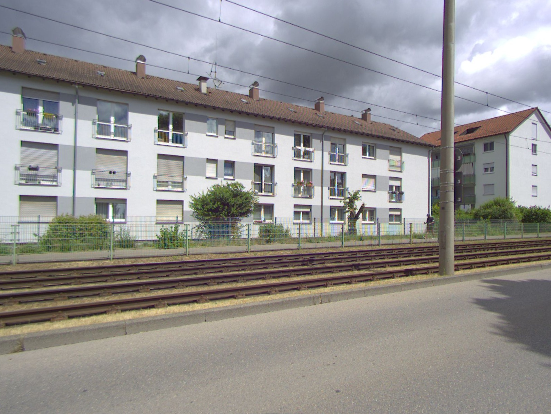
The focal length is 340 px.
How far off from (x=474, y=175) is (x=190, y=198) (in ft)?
139

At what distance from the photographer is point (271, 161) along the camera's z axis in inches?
991

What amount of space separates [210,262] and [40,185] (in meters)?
12.8

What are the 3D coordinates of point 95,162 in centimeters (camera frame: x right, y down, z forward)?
(-1041, -247, 1956)

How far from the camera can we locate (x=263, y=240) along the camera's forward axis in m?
16.8

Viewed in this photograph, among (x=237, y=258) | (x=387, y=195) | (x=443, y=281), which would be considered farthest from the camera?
(x=387, y=195)

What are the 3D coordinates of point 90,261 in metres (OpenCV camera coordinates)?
(-5.72, 1.61, 10.44)

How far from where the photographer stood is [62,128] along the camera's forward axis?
18.7 m

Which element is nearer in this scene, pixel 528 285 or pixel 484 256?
pixel 528 285

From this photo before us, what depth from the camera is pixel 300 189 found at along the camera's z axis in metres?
26.6

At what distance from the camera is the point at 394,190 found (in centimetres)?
3184

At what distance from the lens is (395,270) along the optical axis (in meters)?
9.23

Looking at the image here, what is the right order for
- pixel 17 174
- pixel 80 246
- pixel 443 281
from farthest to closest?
pixel 17 174
pixel 80 246
pixel 443 281

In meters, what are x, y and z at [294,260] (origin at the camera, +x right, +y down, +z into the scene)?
(0.64, 1.70, 11.15)

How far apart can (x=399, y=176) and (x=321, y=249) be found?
20.2 m

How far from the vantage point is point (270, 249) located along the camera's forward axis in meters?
14.0

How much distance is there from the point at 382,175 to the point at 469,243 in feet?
41.2

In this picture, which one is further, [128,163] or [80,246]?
[128,163]

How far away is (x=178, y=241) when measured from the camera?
14.6m

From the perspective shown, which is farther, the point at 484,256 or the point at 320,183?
the point at 320,183

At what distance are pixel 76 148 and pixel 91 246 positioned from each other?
343 inches

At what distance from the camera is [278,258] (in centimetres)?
1230

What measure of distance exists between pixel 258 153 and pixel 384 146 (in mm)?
12899
